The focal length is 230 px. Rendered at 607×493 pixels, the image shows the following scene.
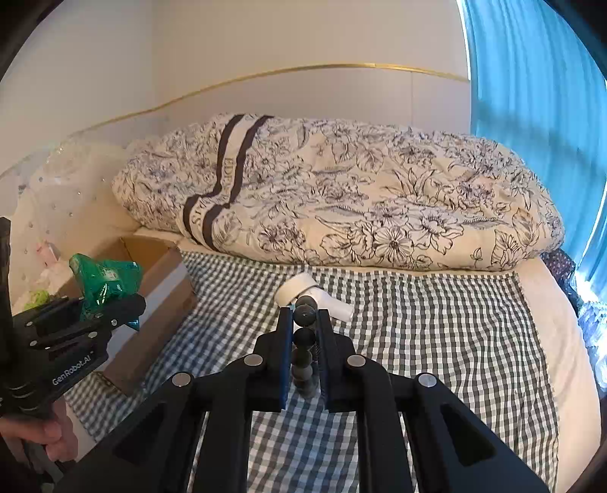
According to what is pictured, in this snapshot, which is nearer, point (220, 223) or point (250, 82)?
point (220, 223)

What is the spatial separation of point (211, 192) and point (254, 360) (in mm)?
792

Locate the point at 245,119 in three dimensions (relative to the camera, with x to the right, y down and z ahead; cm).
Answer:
(-22.7, -53.3, 79.1)

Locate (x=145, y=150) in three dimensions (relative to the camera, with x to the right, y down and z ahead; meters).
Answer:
(-0.706, -0.466, 0.797)

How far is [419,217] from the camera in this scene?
1.563 ft

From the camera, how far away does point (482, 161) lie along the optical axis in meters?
0.523

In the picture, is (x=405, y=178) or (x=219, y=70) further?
(x=219, y=70)

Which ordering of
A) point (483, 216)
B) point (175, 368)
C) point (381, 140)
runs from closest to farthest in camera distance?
point (175, 368) → point (483, 216) → point (381, 140)

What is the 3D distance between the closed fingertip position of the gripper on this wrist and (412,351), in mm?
282

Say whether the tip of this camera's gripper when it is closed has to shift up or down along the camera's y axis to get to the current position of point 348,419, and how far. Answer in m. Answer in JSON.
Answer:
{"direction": "down", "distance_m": 0.179}

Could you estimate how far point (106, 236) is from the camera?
67.0 cm

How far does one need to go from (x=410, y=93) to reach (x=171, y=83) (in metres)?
1.510

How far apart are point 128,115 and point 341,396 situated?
182.6 cm

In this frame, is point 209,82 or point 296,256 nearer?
point 296,256

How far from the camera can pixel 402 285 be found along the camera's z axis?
16.68 inches

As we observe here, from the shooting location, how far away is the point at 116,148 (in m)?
0.992

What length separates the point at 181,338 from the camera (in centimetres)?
37.6

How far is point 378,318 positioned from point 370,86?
107.5 cm

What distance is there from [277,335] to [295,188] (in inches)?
24.90

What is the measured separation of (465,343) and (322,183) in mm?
550

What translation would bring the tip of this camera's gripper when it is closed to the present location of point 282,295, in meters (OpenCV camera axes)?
(-0.036, 0.031, 0.258)

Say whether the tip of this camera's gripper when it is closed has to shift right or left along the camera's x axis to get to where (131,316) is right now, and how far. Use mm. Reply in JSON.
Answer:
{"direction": "left", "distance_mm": 134}

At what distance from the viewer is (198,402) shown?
0.195 feet

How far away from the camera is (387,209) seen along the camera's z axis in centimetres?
51.7

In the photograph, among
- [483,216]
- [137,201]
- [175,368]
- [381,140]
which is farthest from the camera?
[137,201]

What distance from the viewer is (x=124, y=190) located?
719 millimetres

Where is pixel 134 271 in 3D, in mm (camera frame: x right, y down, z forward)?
(-157, 15, 177)
